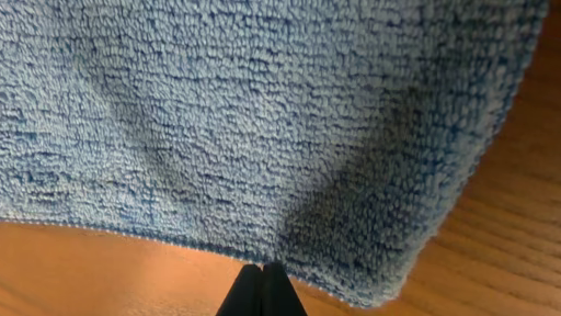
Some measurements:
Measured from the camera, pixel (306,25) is 7.9 centimeters away.
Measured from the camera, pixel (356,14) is 7.6 centimeters away.
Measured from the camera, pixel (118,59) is 9.0 centimeters away.
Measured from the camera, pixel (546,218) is 9.2 centimeters away.
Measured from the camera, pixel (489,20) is 7.1 centimeters away.
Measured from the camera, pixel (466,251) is 10.2 centimeters away.
